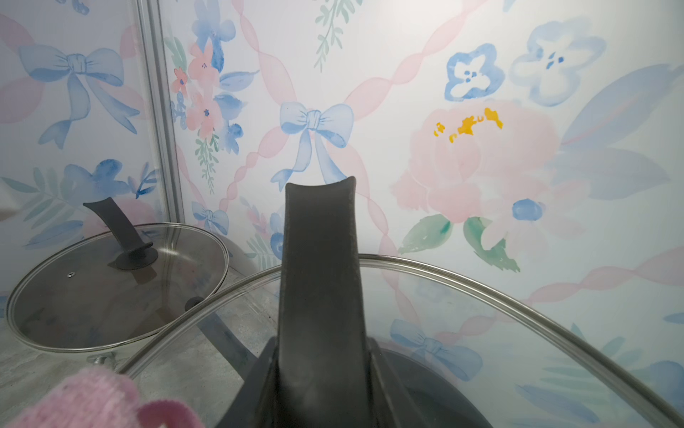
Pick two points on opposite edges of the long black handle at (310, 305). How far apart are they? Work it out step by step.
Actual size ≈ 3.2 cm
Edge pixels: (279, 308), (363, 302)
Size in the image = √((363 - 279)² + (308 - 302)²) = 84 px
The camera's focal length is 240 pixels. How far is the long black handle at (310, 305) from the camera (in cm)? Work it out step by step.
Distance from the camera = focal length · actual size / size in the image = 240 · 3.2 / 84 = 9.1 cm
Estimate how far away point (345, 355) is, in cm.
8.1
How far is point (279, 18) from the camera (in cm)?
38.9
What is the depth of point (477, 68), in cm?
28.6
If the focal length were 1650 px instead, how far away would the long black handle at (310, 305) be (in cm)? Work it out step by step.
Distance from the camera = focal length · actual size / size in the image = 1650 · 3.2 / 84 = 62.9 cm
